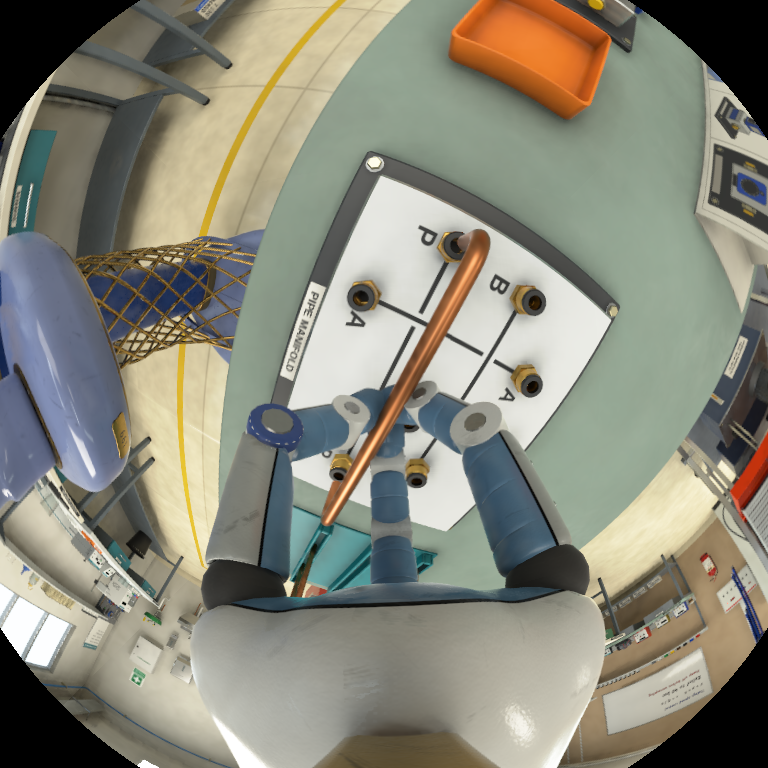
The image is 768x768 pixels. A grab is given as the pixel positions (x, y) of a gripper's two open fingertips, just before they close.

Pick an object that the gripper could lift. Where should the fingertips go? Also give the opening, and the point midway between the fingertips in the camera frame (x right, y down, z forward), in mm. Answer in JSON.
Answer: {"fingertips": [[501, 396], [544, 355]], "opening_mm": 42, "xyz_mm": [95, -5, 170]}

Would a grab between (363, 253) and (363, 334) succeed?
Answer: Yes

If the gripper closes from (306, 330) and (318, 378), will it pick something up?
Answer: No

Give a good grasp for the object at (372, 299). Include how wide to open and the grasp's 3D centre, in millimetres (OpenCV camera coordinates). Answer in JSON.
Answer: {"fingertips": [[348, 269], [386, 321]], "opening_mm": 39, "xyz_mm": [-10, -53, 158]}

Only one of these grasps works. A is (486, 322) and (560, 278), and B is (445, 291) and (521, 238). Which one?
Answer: A

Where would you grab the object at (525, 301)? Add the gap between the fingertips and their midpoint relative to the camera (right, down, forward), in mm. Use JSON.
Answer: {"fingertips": [[515, 328], [533, 266]], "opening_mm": 41, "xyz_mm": [87, -53, 149]}

